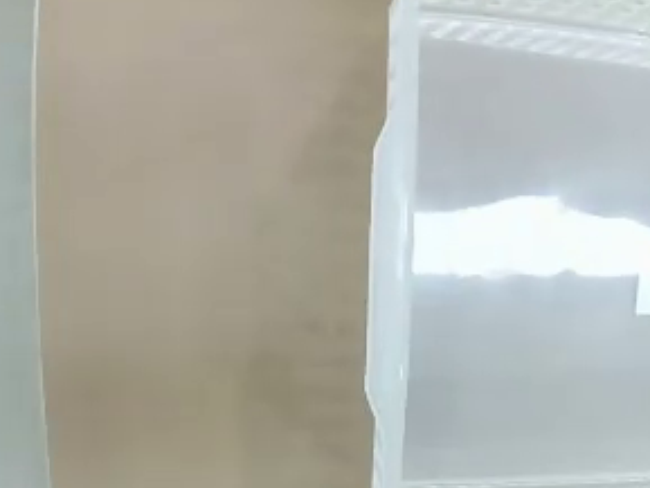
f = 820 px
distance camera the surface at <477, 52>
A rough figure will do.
Maybe 306 mm.

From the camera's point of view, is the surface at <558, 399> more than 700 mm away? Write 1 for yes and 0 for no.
0

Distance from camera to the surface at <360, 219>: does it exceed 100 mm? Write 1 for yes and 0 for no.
1

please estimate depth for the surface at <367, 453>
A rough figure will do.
Roughly 312 mm.

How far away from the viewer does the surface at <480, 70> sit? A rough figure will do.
Somewhere near 306 mm.

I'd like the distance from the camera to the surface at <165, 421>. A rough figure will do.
About 304 mm.

